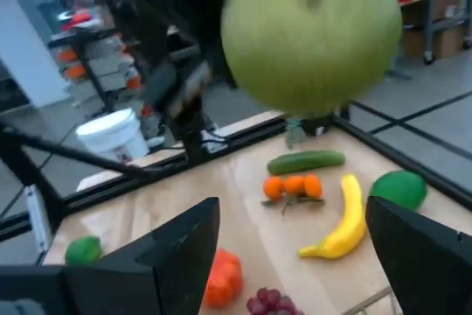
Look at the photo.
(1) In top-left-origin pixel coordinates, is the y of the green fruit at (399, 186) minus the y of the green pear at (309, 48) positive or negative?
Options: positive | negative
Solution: positive
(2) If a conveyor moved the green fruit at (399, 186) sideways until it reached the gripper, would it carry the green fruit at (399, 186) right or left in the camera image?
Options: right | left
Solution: left
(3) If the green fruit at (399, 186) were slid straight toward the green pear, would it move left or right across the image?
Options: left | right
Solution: left
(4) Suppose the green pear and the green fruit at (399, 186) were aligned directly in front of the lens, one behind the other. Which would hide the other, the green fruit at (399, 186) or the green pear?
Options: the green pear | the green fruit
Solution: the green pear
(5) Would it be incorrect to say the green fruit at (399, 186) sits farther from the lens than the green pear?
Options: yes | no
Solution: no
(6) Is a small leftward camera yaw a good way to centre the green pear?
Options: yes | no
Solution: no
